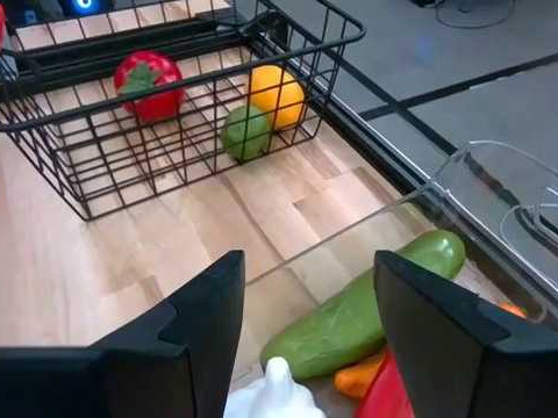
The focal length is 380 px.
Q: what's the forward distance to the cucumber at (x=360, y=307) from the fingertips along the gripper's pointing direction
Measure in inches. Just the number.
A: 3.9
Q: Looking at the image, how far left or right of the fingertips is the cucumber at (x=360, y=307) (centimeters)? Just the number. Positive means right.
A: +3.7
